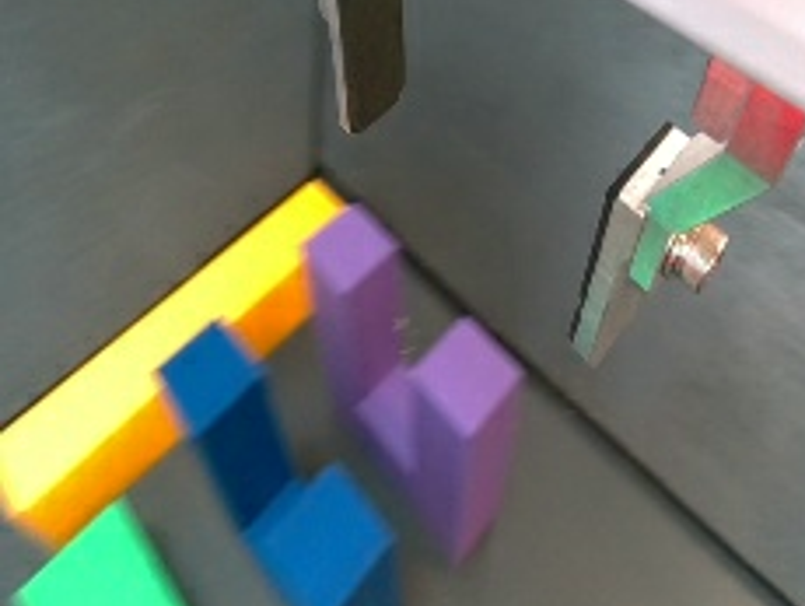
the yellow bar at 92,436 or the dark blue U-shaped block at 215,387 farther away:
the yellow bar
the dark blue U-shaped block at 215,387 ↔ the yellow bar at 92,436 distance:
10.6 centimeters
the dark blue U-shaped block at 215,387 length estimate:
6.8 centimeters
